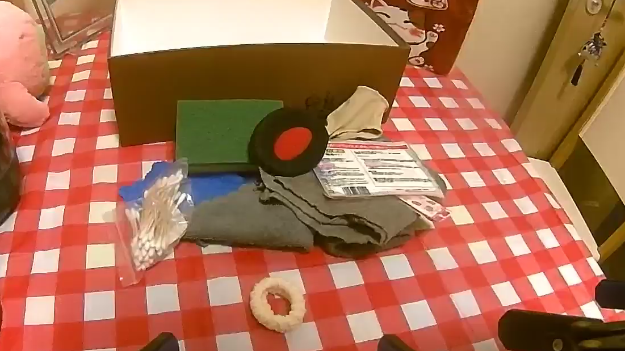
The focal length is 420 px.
Question: Asked to hand over the left-hand one of the two as seen in the picture, which would you give, the cream scrunchie or the flat packet at 377,167?
Answer: the cream scrunchie

Question: Suppose wrapping paper unrolled sideways across the frame reached the cream scrunchie first and the flat packet at 377,167 second. Which edge, left or right, did it start at?
Answer: left

Question: Scanning the photo from top to bottom, do you reach the flat packet at 377,167 before the cream scrunchie?
Answer: yes

